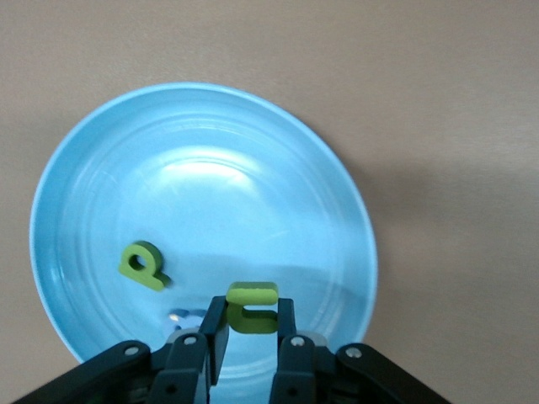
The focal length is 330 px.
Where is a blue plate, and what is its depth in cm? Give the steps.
Location: (199, 170)
Edge pixels: (30, 226), (366, 210)
Apparent size = sqrt((366 - 30)^2 + (226 - 210)^2) = 336 px
Actual size: about 18.8 cm
Depth = focal length * actual size / apparent size = 330 * 18.8 / 336 = 18.5 cm
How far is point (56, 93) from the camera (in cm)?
20.0
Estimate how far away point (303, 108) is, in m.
0.183
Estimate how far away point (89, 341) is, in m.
0.208
